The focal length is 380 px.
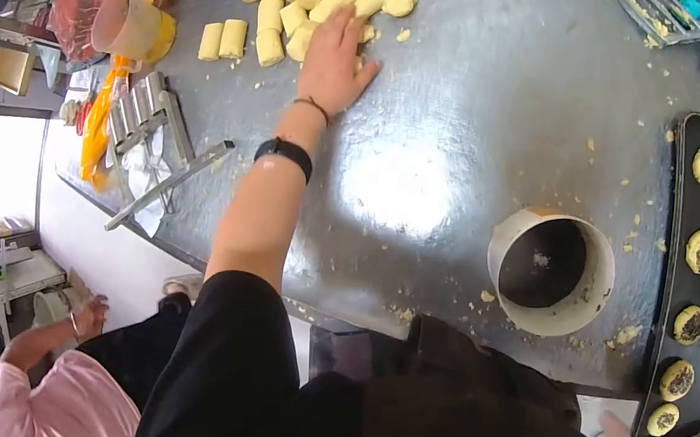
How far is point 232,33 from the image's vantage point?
54.1cm

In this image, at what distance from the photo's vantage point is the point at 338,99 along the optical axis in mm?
471

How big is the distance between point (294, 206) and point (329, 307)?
228 mm

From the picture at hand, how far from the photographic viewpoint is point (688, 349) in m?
0.418

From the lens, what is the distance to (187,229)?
2.062 ft

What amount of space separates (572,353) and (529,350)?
7.5 centimetres

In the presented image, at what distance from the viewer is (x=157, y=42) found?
575 mm

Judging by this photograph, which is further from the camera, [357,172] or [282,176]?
[357,172]

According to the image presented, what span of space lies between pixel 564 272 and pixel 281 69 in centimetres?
52.1

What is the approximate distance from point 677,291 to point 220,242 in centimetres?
64.6

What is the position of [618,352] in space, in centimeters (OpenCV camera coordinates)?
(41.9, 22.9, 47.1)

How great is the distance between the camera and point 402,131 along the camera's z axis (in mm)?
516

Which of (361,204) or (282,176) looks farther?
(361,204)

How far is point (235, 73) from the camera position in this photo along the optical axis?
570mm

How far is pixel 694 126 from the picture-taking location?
388 mm

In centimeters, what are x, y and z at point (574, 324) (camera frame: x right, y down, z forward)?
(26.3, 13.3, 38.5)

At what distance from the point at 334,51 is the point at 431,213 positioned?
0.260 m

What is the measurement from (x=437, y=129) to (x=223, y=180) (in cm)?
35.2

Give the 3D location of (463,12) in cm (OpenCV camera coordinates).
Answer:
(15.0, -30.0, 47.0)

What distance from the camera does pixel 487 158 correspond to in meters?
0.492
